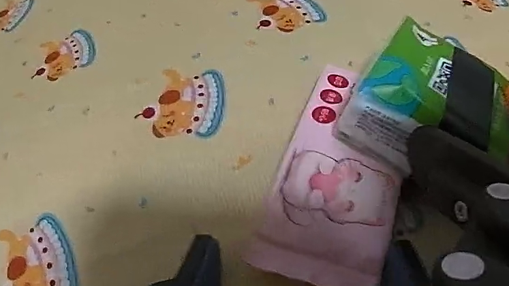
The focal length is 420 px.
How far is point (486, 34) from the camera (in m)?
0.203
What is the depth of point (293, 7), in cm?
21.0
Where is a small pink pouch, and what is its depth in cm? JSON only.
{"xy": [330, 208], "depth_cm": 12.3}
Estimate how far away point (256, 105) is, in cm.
16.8
